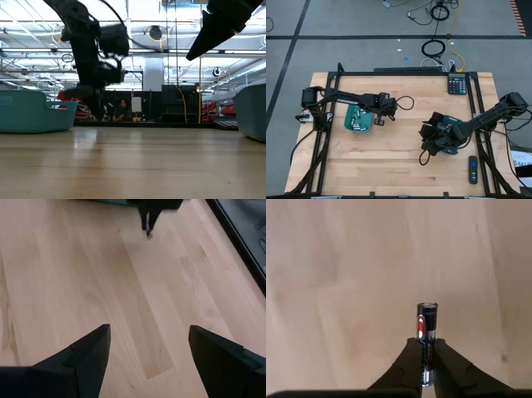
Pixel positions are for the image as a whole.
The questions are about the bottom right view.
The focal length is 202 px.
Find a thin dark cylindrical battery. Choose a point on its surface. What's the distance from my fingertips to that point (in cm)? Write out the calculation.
Where the fingertips would meet: pixel (431, 347), depth ≈ 11.0 cm
Thin dark cylindrical battery: pixel (427, 338), depth ≈ 9.8 cm
Ahead = object depth - fingertip depth = 9.8 - 11.0 = -1.2 cm
Right of the fingertips ≈ -0.3 cm
Down from the fingertips ≈ -0.6 cm
Straight-line distance = √(ahead² + right² + down²) = √((-1.2)² + (-0.3)² + (-0.6)²) = 1.4 cm
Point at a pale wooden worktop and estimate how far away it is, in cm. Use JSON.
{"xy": [323, 292], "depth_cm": 15.1}
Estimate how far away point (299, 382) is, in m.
0.180
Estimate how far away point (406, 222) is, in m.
0.121
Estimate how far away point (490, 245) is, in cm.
10.9
